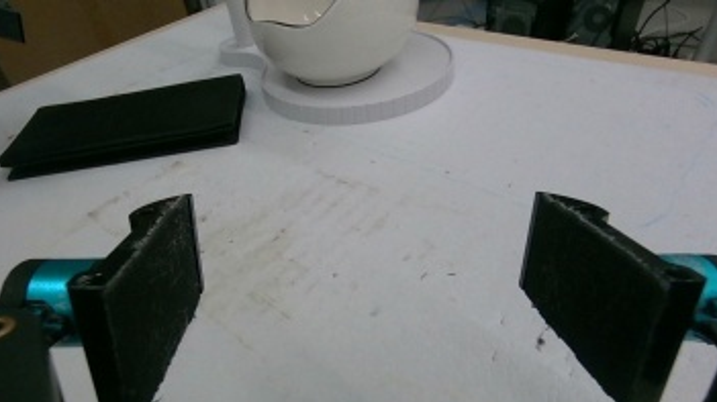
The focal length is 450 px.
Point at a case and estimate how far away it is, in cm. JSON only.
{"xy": [127, 123], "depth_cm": 35.2}
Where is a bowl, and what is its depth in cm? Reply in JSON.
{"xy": [333, 33], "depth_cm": 30.3}
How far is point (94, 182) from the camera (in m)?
0.325
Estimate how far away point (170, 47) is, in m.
0.531
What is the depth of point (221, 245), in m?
0.255
